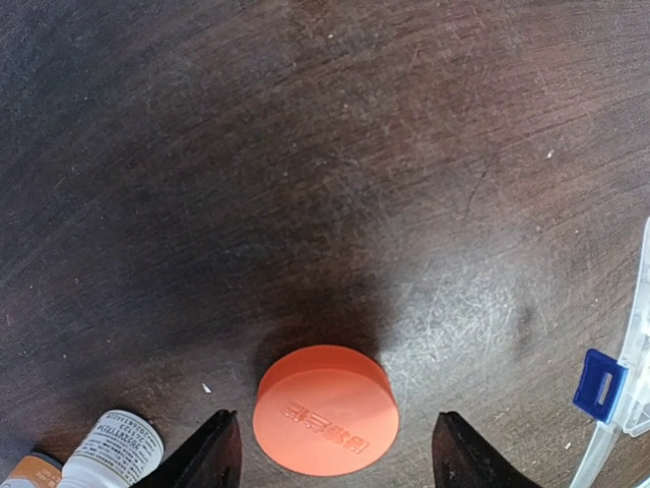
Suppose the small white bottle located at (123,449) leans over sideways onto the blue latch. Which side of the small white bottle located at (123,449) should be propped, right or left, camera's view?
Answer: right
In a frame centered on the blue latch with image x pointing right, is the x coordinate of the round orange cap located at (326,417) positive or negative?
Answer: negative
Which way would a fan aimed from the small white bottle located at (123,449) at the round orange cap located at (326,417) push the air, left or right as seen by the camera?
Answer: right
